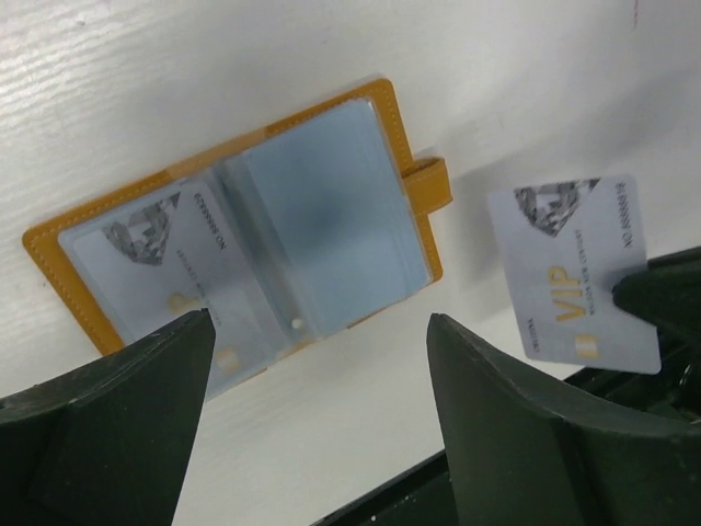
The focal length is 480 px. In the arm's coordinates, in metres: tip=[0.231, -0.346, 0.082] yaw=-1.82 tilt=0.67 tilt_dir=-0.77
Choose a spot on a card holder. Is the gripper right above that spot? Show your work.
Card holder: pixel (273, 232)
Spot straight below the gripper: (275, 264)
Gap right in the image ≈ 0.000 m
Gap up in the image ≈ 0.013 m
Image right, in the arm's axes = (cos(yaw), sin(yaw)) = (cos(-1.82), sin(-1.82)) = (-0.247, -0.969)
Image up, in the arm's axes = (-sin(yaw), cos(yaw)) = (0.969, -0.247)
Move = gap right × image right + gap up × image up = 0.000 × (-0.247, -0.969) + 0.013 × (0.969, -0.247) = (0.013, -0.003) m
New position = tip + move = (0.231, -0.346) + (0.013, -0.003) = (0.244, -0.349) m
Length of the move = √(0.013² + (-0.003)²) = 0.013 m
Lined up (within 0.02 m)? 0.013 < 0.02, so yes
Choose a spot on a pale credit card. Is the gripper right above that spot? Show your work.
Pale credit card: pixel (566, 224)
Spot straight below the gripper: (275, 264)
Gap right in the image ≈ 0.098 m
Gap up in the image ≈ 0.022 m
Image right, in the arm's axes = (cos(yaw), sin(yaw)) = (cos(-1.82), sin(-1.82)) = (-0.247, -0.969)
Image up, in the arm's axes = (-sin(yaw), cos(yaw)) = (0.969, -0.247)
Move = gap right × image right + gap up × image up = 0.098 × (-0.247, -0.969) + 0.022 × (0.969, -0.247) = (-0.003, -0.100) m
New position = tip + move = (0.231, -0.346) + (-0.003, -0.100) = (0.228, -0.446) m
Length of the move = √((-0.003)² + (-0.100)²) = 0.100 m
Lined up (within 0.02 m)? 0.100 ≥ 0.02, so no
